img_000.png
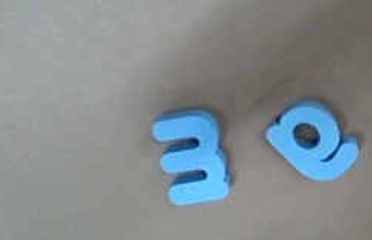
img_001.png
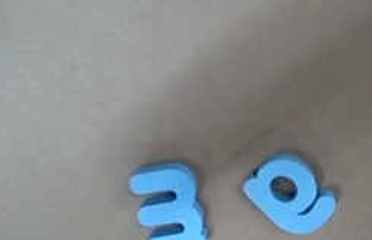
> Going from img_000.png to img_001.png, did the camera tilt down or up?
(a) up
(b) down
a
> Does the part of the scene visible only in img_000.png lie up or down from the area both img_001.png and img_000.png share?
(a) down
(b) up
a
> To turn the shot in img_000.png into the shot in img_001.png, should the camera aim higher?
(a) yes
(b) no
a
